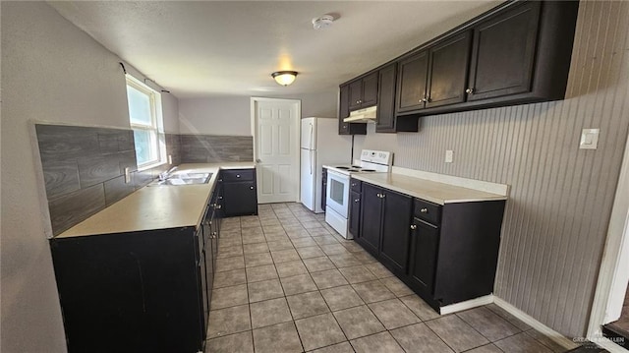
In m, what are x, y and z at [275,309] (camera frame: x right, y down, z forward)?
(-0.30, 1.04, 2.03)

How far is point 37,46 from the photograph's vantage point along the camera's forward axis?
1270 mm

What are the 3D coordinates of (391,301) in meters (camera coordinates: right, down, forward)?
(0.64, 1.03, 2.14)

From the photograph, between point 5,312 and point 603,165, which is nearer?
point 5,312

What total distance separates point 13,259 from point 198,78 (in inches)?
103

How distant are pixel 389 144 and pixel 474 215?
1587mm

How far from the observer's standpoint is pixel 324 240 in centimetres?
337

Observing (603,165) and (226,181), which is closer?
(603,165)

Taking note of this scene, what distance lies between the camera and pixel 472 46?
6.04 ft

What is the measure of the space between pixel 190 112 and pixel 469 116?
14.3 ft

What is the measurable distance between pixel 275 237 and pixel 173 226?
208 centimetres

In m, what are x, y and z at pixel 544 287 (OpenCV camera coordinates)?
(1.57, 0.76, 1.77)

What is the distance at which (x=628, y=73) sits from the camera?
1.35m

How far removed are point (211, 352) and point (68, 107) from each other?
1690 mm

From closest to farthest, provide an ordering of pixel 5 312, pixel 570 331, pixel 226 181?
1. pixel 5 312
2. pixel 570 331
3. pixel 226 181

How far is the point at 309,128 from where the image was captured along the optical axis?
14.4 feet

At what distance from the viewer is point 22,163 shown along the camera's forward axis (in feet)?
3.76

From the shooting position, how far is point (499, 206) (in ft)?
6.57

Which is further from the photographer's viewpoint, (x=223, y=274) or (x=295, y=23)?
(x=223, y=274)

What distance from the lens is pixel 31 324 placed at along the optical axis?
1162 mm

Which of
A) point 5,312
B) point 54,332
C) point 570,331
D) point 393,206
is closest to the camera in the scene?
point 5,312

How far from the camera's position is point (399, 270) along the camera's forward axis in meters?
2.40

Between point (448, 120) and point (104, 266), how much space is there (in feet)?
9.27
